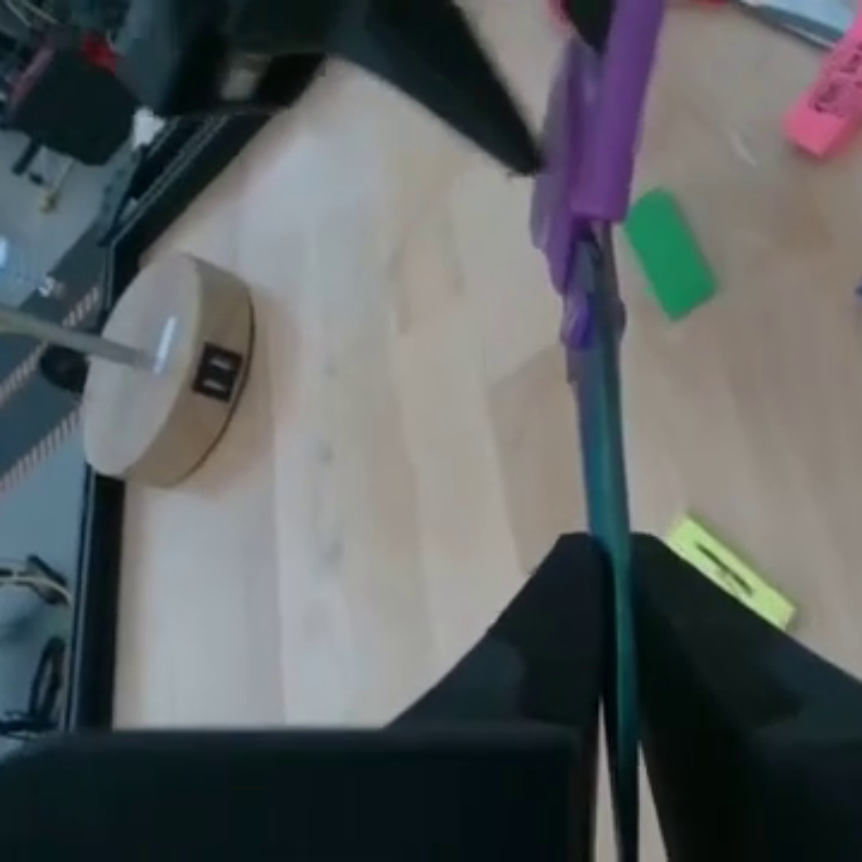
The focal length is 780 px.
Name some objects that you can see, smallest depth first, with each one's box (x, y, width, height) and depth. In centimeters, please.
1. green eraser: [625, 189, 91, 132], 26.5 cm
2. round wooden block: [84, 254, 170, 232], 42.8 cm

